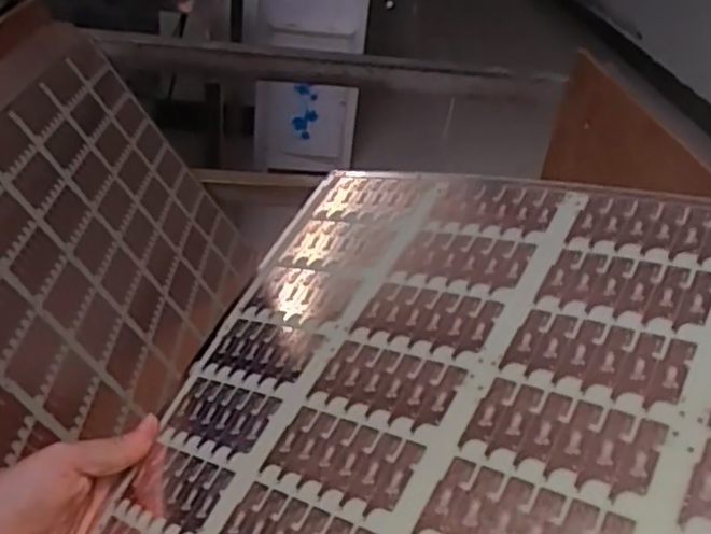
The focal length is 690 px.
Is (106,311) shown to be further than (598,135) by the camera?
No

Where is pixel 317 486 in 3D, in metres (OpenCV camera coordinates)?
(-0.017, 0.100, 0.315)

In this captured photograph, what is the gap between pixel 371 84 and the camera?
0.937m

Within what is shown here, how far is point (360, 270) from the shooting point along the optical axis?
41.6cm

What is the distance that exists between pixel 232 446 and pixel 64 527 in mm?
106

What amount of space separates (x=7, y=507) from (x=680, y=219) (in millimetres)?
371

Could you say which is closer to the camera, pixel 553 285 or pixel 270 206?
pixel 553 285

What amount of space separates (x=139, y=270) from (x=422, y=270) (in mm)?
468

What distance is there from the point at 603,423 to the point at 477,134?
2.745ft

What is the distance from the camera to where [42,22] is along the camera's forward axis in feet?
2.732

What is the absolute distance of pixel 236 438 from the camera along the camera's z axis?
0.357m

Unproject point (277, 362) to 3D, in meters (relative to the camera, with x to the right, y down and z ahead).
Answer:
(-0.044, 0.053, 0.387)

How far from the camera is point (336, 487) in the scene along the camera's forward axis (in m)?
0.311

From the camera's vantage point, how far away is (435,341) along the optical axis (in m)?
0.350

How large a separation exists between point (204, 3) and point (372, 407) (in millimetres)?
904

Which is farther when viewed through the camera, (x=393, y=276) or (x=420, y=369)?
(x=393, y=276)

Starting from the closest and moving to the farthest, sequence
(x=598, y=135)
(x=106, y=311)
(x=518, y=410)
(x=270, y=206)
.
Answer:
(x=518, y=410), (x=106, y=311), (x=598, y=135), (x=270, y=206)

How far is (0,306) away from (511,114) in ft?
2.447

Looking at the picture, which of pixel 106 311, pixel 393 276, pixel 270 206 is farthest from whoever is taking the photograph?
pixel 270 206

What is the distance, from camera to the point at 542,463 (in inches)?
11.15

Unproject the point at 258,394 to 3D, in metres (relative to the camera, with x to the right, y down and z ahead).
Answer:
(-0.053, 0.069, 0.374)

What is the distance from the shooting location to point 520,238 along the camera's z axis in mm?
384

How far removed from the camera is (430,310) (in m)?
0.370
